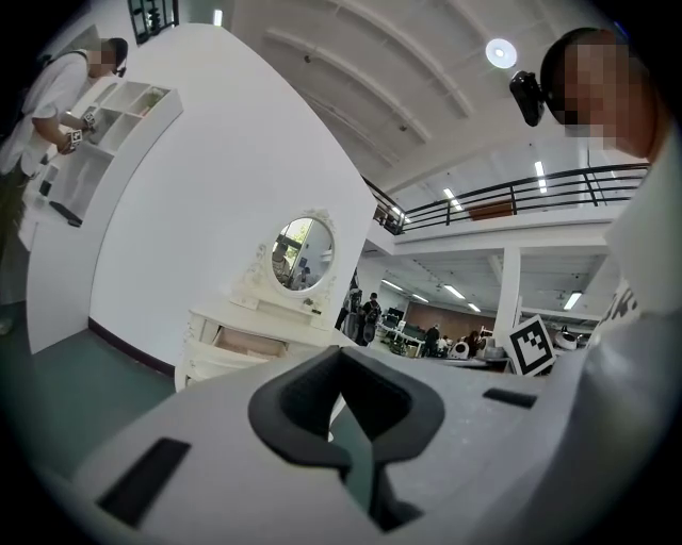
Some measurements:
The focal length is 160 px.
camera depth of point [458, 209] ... 3.224 m
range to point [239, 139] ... 0.908 m
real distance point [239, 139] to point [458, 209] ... 4.337 m
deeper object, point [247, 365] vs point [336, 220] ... Point [336, 220]
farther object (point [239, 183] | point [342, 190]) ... Point [342, 190]
